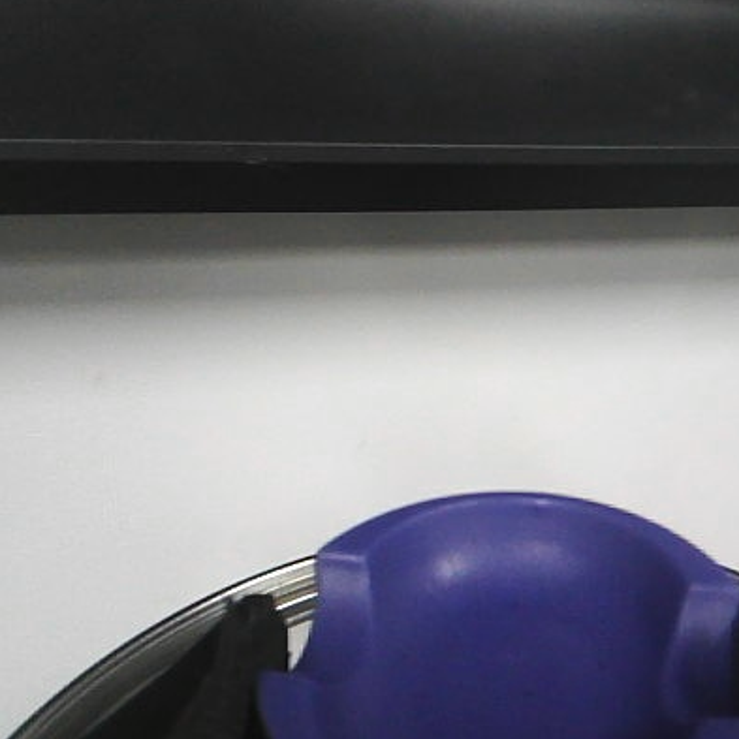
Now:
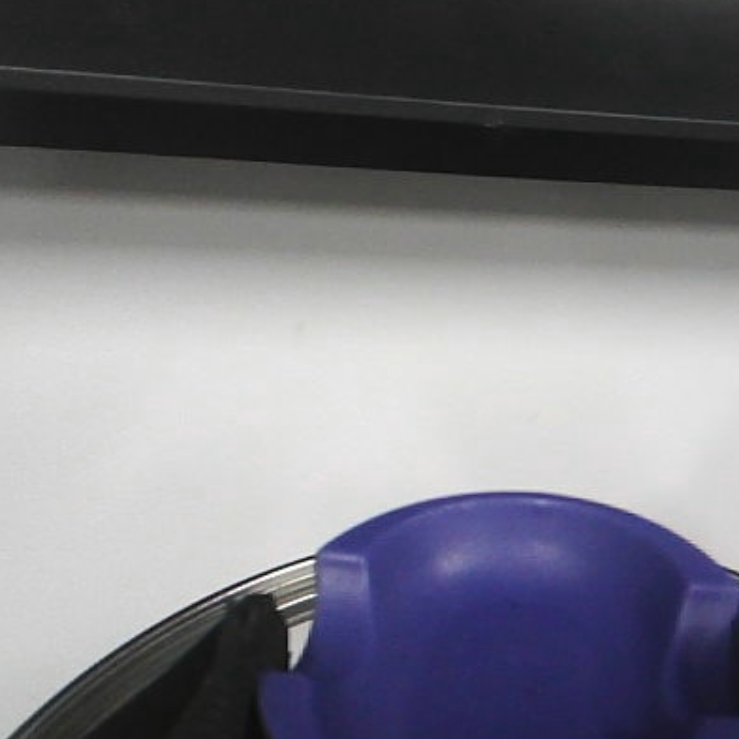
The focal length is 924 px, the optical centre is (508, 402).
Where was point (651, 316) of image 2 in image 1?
[466, 337]
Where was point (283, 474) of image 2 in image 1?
[98, 532]
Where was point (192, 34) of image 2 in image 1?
out of view
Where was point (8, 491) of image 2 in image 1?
out of view
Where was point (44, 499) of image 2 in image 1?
out of view
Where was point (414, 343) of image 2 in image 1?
[224, 384]
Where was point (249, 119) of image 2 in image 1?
out of view
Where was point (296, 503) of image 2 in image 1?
[117, 560]
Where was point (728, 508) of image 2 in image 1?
hidden
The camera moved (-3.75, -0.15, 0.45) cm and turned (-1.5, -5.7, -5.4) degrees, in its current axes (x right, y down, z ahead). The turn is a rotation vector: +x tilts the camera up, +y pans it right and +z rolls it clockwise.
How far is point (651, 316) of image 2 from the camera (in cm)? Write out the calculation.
Match in image 1: (466, 337)
Lens distortion: small
With the camera's turn undone = (466, 337) rotated by (1.5, 5.7, 5.4) degrees = (565, 313)
Parallax in x = 565 - 651 = -86 px
Pixels from centre = 565 - 508 = 57 px
Depth = (focal length · move right - pixels from centre · move ahead) / parallax = (924 · (-3.75) - 57 · 0.45) / (-86) = (-3465 - 25.65) / (-86) = -3490.65 / (-86) = 40.6 cm
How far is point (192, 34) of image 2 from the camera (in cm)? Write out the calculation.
Match in image 1: out of view, so can't triangulate
Depth ≈ 27.8 cm
